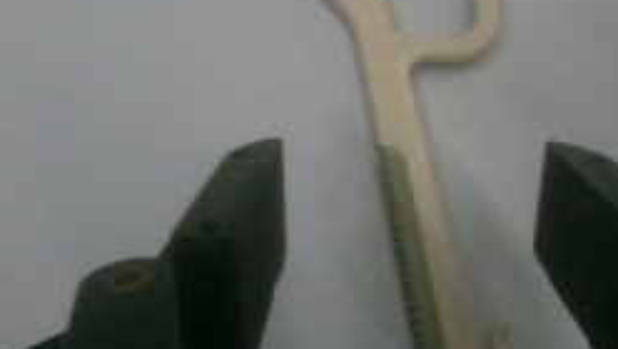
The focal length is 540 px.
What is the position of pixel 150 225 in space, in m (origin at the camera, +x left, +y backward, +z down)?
(0.038, -0.136, 0.012)

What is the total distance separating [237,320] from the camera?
7.2cm

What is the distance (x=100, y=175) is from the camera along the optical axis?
141mm

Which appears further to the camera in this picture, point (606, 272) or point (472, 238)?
point (472, 238)

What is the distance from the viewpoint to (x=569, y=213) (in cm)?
8.3

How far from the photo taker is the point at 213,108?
0.141 meters

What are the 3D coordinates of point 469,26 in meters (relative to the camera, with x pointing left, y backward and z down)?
(-0.042, -0.136, -0.039)

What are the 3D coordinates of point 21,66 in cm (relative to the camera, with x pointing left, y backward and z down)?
(7.7, -15.3, -3.0)

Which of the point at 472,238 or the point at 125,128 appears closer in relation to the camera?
the point at 472,238

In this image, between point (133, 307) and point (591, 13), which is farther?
point (591, 13)

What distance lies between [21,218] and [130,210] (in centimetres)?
2.8

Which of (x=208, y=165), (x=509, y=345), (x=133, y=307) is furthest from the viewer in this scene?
(x=208, y=165)

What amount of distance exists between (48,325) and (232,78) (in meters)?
0.073

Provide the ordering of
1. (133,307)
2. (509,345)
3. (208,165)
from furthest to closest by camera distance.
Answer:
(208,165)
(509,345)
(133,307)

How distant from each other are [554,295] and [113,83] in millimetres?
121

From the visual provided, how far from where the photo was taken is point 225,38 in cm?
14.5

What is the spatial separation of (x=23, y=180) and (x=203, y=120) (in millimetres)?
47

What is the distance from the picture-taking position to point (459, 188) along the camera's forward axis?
12.6cm

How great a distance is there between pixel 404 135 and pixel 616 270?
64 millimetres

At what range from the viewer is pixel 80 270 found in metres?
0.136

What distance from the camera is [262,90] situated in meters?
0.140

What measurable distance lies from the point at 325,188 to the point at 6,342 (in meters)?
0.082

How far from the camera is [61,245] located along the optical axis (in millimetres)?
138
